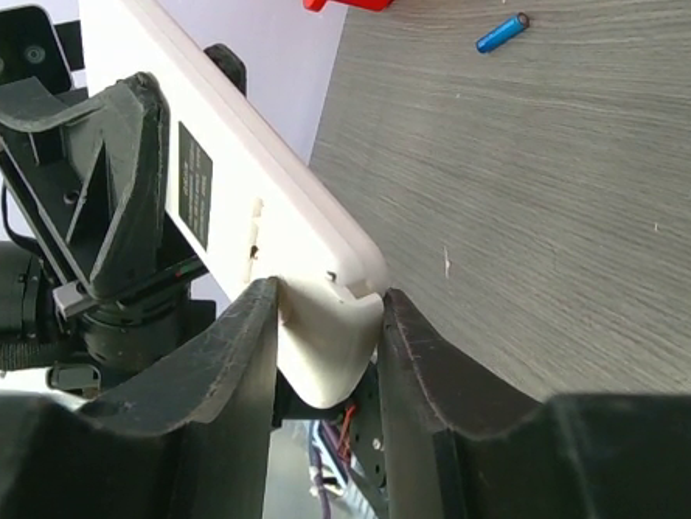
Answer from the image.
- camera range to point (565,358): 0.327m
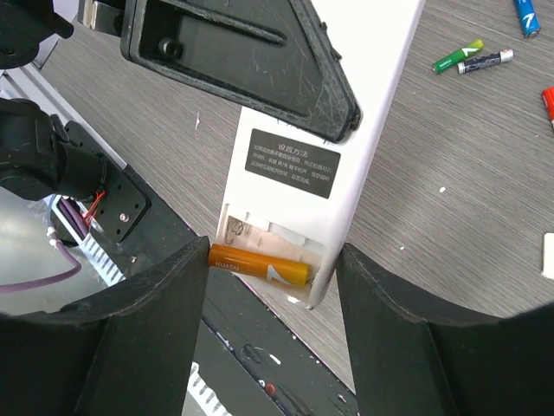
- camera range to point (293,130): 0.123m
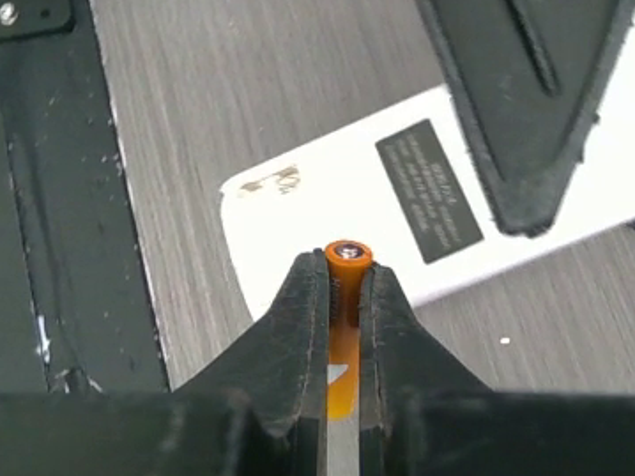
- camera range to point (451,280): 0.178m
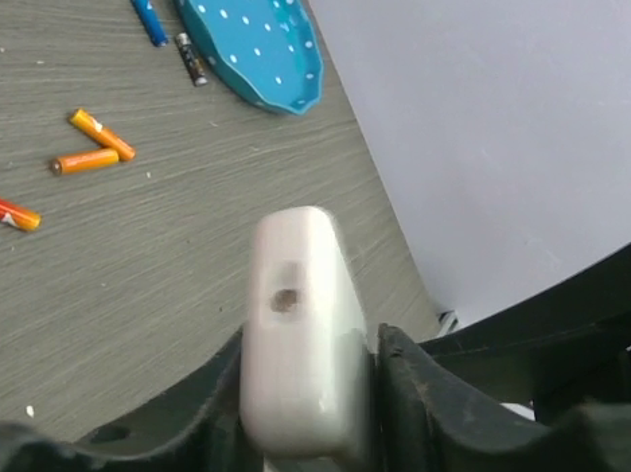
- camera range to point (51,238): 0.299m
